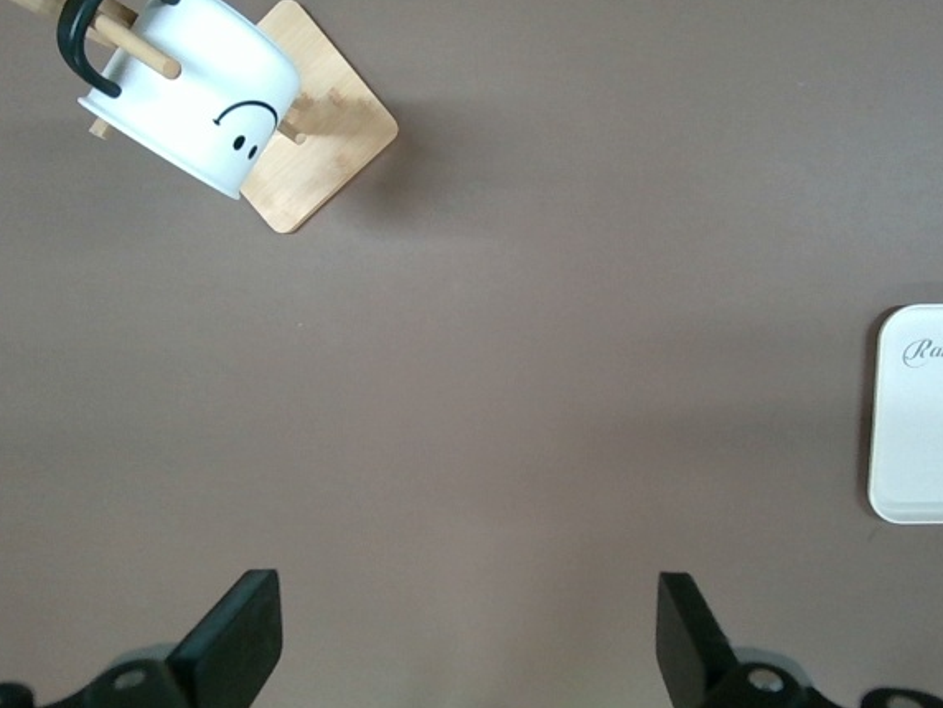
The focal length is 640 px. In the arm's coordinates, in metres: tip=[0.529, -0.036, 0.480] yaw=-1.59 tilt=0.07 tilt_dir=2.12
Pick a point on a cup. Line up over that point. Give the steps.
Cup: pixel (210, 119)
Spot straight below the gripper: (528, 365)
Offset right in the image ~ -0.161 m
Offset up in the image ~ 0.175 m
Image right, in the arm's axes = (cos(yaw), sin(yaw)) = (cos(-1.59), sin(-1.59)) = (-0.019, -1.000)
Image up, in the arm's axes = (-sin(yaw), cos(yaw)) = (1.000, -0.019)
Move = offset right * image right + offset up * image up = -0.161 * (-0.019, -1.000) + 0.175 * (1.000, -0.019) = (0.178, 0.158) m
Target = tip + move = (0.529, -0.036) + (0.178, 0.158) = (0.707, 0.122) m
Distance to move = sqrt(0.178**2 + 0.158**2) = 0.238 m
Lined up already (within 0.02 m)? 0.238 >= 0.02, so no
